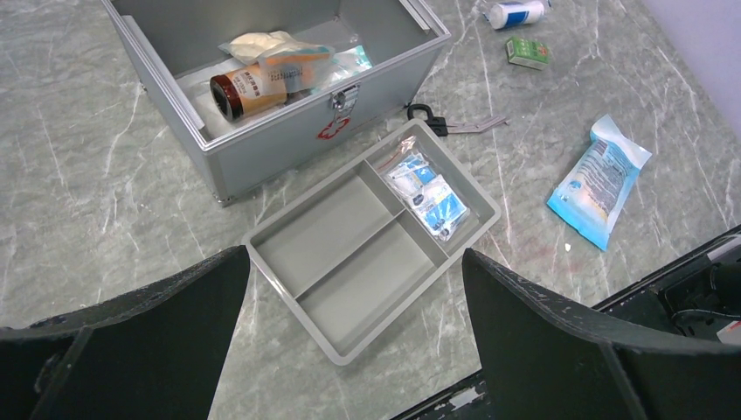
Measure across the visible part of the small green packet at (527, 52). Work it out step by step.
Actual span ≈ 6.3 cm
Opposite edges: (505, 48), (548, 57)
Apparent span = √((548 - 505)² + (57 - 48)²) = 44 px
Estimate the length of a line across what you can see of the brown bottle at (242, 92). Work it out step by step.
Actual span ≈ 6.8 cm
Opposite edges: (215, 101), (281, 80)
Apparent span = √((281 - 215)² + (101 - 80)²) = 69 px
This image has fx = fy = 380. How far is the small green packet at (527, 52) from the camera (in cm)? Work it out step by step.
Distance from the camera = focal length · actual span / apparent span = 380 · 6.3 / 44 = 54.4 cm
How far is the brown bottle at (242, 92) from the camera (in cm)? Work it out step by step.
Distance from the camera = focal length · actual span / apparent span = 380 · 6.8 / 69 = 37.4 cm
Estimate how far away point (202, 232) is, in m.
0.357
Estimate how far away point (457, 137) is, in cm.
46.9
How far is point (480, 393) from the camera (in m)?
0.371
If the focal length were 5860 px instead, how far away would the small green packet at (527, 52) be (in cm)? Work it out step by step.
Distance from the camera = focal length · actual span / apparent span = 5860 · 6.3 / 44 = 839.0 cm
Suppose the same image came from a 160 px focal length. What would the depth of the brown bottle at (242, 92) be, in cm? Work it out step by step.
Distance from the camera = focal length · actual span / apparent span = 160 · 6.8 / 69 = 15.8 cm
